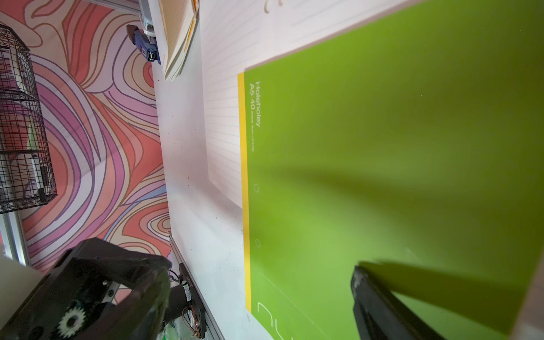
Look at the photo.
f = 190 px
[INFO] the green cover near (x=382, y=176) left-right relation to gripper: Right.
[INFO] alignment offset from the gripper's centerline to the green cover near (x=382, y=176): Right: 51 mm / up: 48 mm.
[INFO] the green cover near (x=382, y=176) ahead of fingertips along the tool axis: 11 mm.
